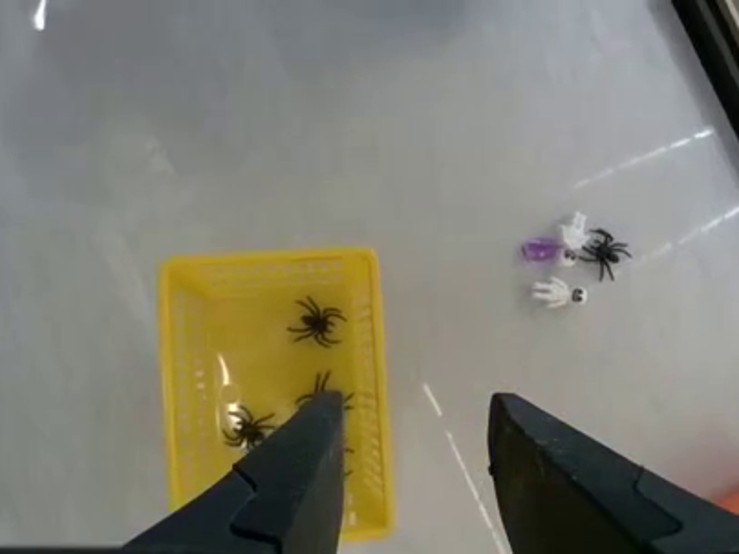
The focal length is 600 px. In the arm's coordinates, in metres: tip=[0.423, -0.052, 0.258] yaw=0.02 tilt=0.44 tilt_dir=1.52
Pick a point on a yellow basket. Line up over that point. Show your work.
Yellow basket: pixel (273, 395)
Going straight down, the gripper lands at: (384, 393)
Error right in the image ≈ -0.064 m
Error up in the image ≈ -0.004 m
Image right, in the arm's axes = (cos(yaw), sin(yaw)) = (cos(0.02), sin(0.02)) = (1.000, 0.020)
Image up, in the arm's axes = (-sin(yaw), cos(yaw)) = (-0.020, 1.000)
Move = error right × image right + error up × image up = -0.064 × (1.000, 0.020) + (-0.004) × (-0.020, 1.000) = (-0.064, -0.005) m
Target = tip + move = (0.423, -0.052) + (-0.064, -0.005) = (0.359, -0.057) m
Distance to move = √((-0.064)² + (-0.005)²) = 0.064 m
Lined up to begin with (within 0.02 m)? 0.064 ≥ 0.02, so no
